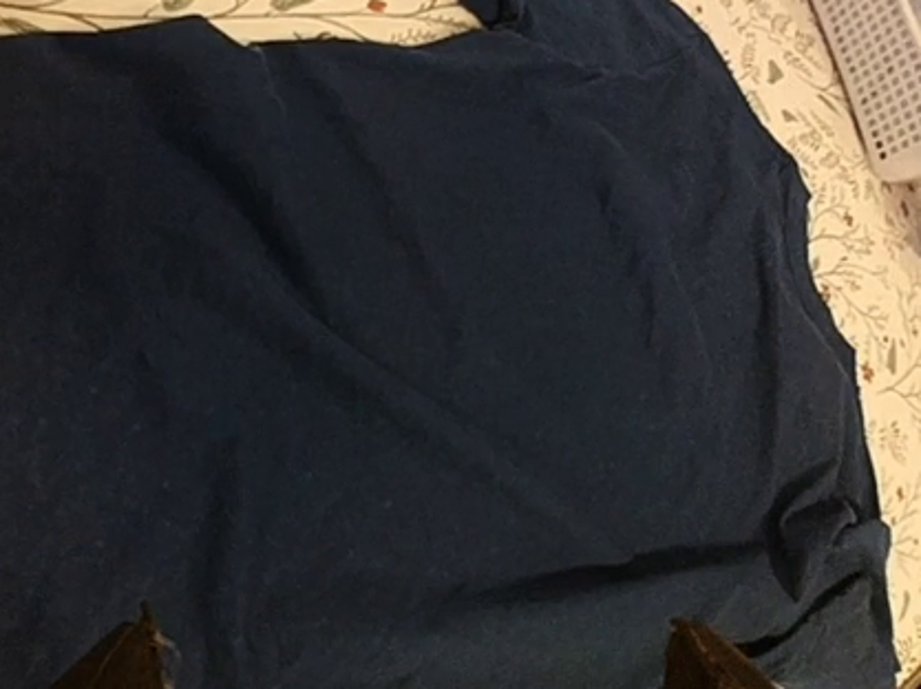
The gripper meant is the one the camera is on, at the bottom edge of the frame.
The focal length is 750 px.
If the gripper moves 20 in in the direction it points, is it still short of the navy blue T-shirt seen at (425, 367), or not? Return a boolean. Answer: False
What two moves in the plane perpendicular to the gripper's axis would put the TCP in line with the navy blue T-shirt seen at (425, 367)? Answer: 0.2 in right / 3.4 in down
